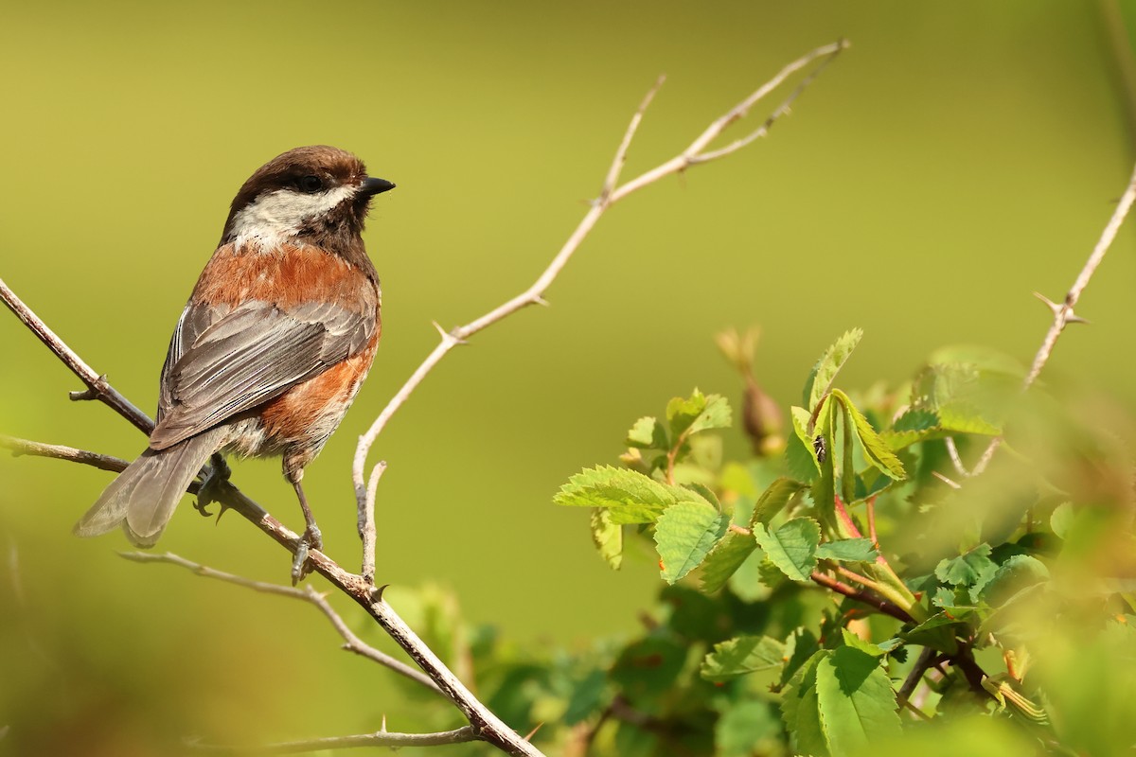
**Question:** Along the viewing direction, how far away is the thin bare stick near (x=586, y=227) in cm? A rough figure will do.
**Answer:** about 42 cm

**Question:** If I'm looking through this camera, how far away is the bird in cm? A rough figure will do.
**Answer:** about 49 cm

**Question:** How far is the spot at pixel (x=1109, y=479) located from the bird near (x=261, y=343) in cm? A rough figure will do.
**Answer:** about 31 cm

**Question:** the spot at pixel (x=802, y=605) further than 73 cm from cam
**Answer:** no

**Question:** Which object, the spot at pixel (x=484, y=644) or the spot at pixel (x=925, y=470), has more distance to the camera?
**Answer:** the spot at pixel (x=484, y=644)

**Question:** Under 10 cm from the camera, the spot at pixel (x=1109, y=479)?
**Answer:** no

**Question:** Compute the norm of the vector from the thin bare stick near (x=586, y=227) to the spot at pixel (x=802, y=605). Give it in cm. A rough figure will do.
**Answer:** about 11 cm

